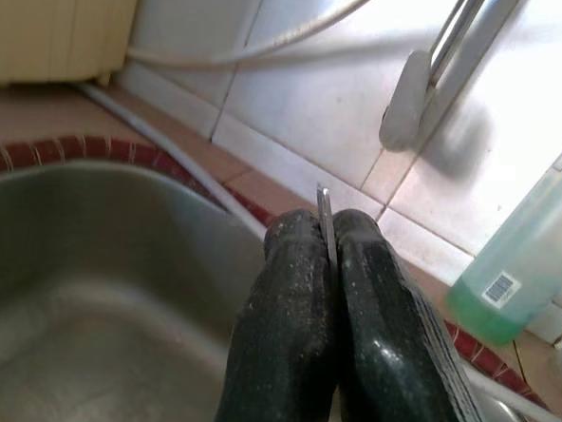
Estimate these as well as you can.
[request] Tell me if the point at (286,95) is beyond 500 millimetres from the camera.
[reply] Nope.
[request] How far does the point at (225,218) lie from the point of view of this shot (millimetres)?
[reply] Roughly 317 millimetres.
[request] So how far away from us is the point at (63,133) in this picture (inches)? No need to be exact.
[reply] Roughly 12 inches.
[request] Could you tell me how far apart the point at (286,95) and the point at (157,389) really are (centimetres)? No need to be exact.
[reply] Roughly 29 centimetres.
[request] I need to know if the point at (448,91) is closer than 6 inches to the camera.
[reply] Nope.
